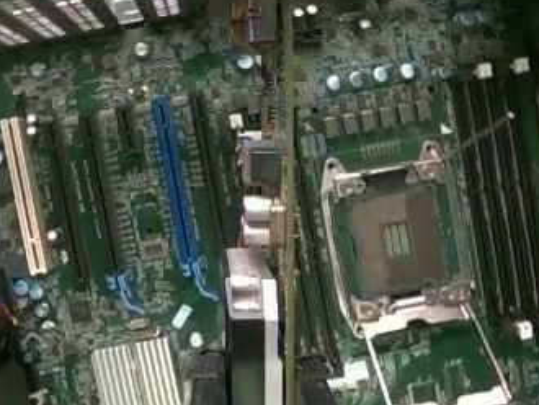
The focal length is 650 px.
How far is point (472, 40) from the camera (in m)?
0.36
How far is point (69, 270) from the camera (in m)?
0.36
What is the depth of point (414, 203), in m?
0.36
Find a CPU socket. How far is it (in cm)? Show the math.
Position in the image: (391, 218)
Edges: (383, 167), (409, 323)
Size in the image = √((409 - 383)² + (323 - 167)²) = 158 px
Actual size ≈ 8.8 cm
Depth = focal length × actual size / size in the image = 650 × 8.8 / 158 = 36.2 cm
